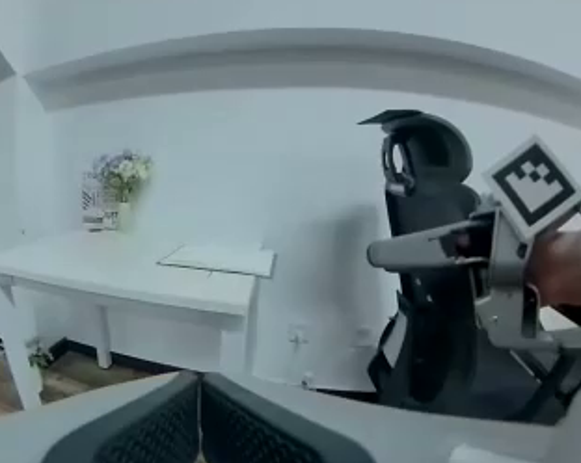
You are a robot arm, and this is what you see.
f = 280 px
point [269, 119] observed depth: 1025 millimeters
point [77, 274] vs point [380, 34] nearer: point [77, 274]
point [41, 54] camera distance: 765 millimeters
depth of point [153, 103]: 988 millimeters
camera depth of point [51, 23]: 746 millimeters
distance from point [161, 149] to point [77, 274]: 667 millimeters
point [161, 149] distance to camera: 1022 millimeters
